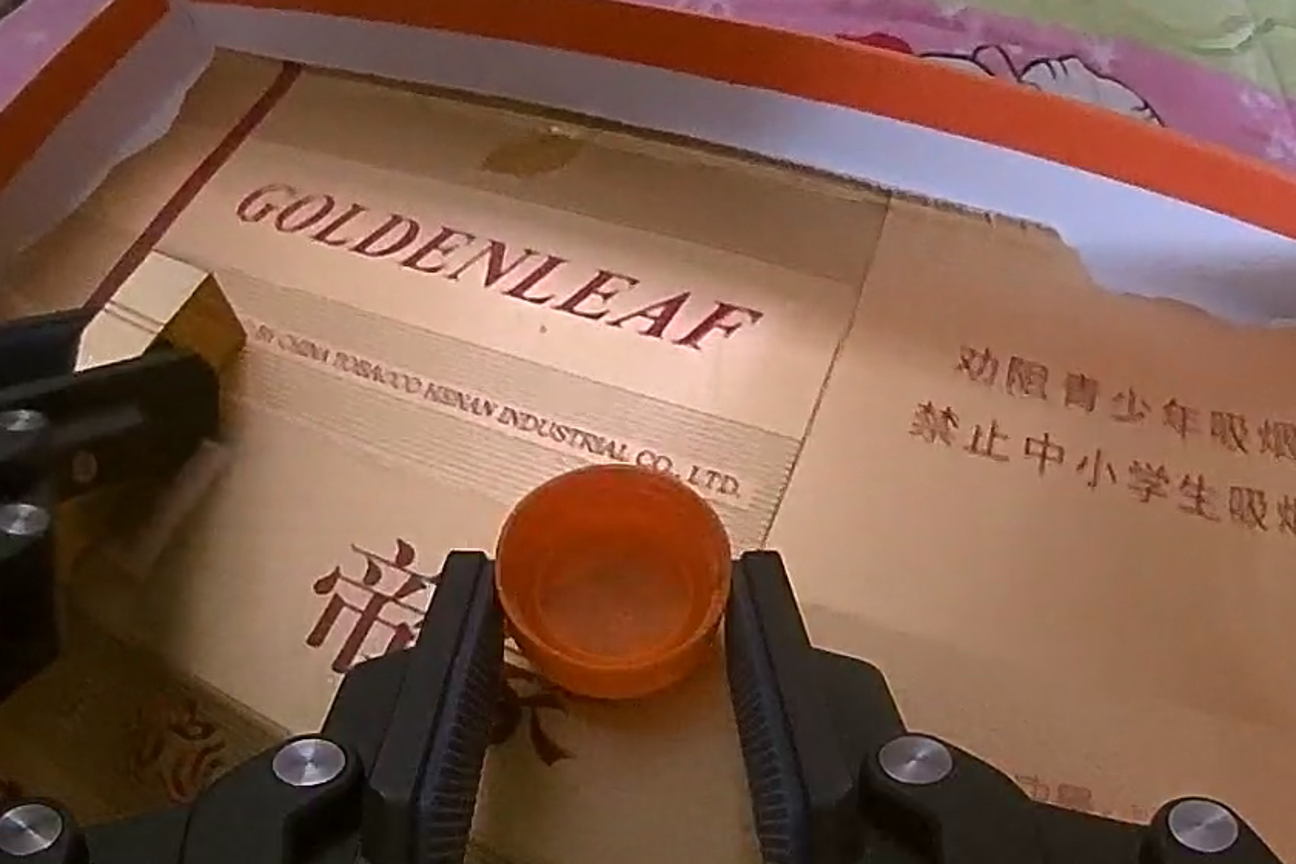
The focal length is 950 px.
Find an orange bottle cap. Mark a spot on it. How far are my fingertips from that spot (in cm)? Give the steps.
Where the fingertips would meet: at (629, 596), depth ≈ 12.9 cm
Orange bottle cap: at (612, 590), depth ≈ 12.2 cm
Ahead = object depth - fingertip depth = 12.2 - 12.9 = -0.7 cm
Right of the fingertips ≈ -0.2 cm
Down from the fingertips ≈ -0.3 cm
Straight-line distance = √(ahead² + right² + down²) = √((-0.7)² + (-0.2)² + (-0.3)²) = 0.8 cm
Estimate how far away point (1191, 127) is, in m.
0.19
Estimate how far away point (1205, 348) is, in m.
0.15
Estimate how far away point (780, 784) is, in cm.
7.6
